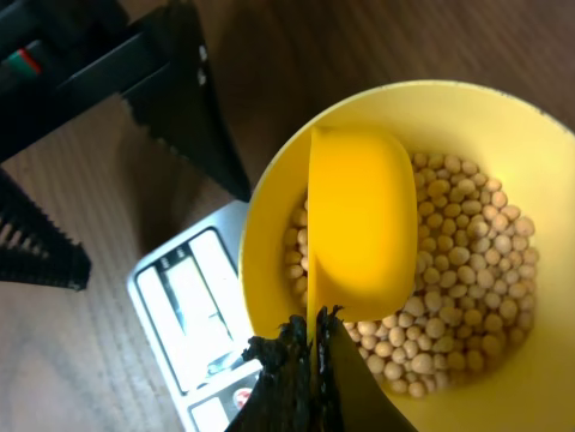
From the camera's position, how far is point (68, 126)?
251 millimetres

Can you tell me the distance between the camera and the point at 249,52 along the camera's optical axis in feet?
0.774

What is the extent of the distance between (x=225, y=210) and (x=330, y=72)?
3.99 inches

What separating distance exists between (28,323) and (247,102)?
0.603 ft

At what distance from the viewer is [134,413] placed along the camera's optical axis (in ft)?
0.695

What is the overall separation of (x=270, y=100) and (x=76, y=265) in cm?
13.6

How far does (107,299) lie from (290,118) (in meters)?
0.148

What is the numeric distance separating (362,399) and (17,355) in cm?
24.6

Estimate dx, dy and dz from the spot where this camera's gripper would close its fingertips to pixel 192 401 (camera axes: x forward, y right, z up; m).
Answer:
(0.096, -0.049, -0.056)

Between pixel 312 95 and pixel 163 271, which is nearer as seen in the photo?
pixel 163 271

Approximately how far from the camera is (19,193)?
0.601 feet

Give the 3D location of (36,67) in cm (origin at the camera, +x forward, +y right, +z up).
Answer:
(10.0, -6.4, 3.8)

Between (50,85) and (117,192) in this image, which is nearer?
(50,85)

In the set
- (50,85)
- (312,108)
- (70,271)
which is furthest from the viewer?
(312,108)

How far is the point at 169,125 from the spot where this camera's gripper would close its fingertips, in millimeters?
78

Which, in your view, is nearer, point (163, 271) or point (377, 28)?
point (163, 271)

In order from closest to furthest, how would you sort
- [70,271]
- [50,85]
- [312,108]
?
[50,85]
[70,271]
[312,108]

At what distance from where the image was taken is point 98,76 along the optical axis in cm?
10.4

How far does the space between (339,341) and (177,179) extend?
0.173m

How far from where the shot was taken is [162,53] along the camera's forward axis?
0.338ft

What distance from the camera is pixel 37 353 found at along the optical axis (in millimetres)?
229

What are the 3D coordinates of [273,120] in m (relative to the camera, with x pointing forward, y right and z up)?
(0.225, -0.008, 0.055)

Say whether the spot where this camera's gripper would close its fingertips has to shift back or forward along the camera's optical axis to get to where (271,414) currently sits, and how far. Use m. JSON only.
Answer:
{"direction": "back", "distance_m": 0.035}

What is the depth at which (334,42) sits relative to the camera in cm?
22.7

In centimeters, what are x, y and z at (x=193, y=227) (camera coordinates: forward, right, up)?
(20.1, -4.8, -0.6)

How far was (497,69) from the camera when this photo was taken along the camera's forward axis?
0.206m

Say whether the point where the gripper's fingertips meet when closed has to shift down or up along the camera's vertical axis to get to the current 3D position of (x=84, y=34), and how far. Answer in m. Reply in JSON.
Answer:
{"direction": "up", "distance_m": 0.082}
